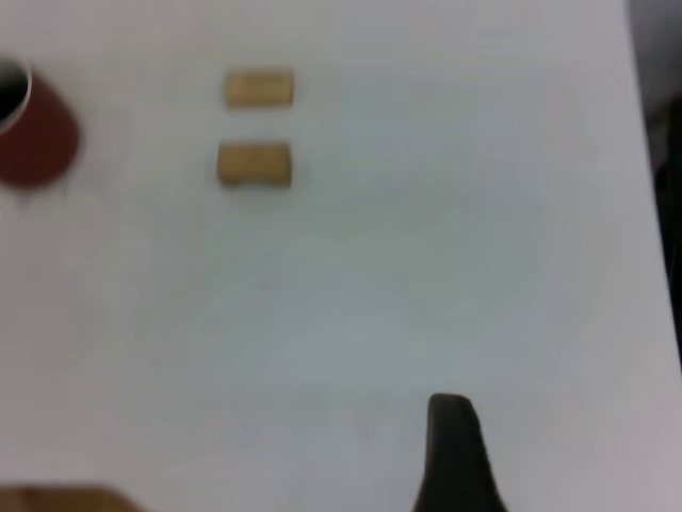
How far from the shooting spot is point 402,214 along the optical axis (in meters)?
0.560

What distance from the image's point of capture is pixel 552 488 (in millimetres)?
481

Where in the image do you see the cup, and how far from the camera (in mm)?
(37, 139), 541 mm

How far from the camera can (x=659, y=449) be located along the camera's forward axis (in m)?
0.487

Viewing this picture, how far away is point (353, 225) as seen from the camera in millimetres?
559

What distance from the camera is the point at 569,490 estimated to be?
480 mm

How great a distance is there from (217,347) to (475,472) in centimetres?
45.0

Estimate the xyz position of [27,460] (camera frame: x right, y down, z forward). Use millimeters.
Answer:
(-237, 153, 504)

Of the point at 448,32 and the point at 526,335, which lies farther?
the point at 448,32

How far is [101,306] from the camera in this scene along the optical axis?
0.545m

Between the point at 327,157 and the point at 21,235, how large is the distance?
0.904 ft

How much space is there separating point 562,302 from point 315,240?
208mm

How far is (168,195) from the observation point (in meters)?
0.576

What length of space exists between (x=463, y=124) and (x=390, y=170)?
0.079 m

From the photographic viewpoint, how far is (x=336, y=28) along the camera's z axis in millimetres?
625

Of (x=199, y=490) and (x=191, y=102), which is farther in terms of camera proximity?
(x=191, y=102)

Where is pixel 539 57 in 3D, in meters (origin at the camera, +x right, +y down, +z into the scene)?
(0.189, -0.189, 0.604)
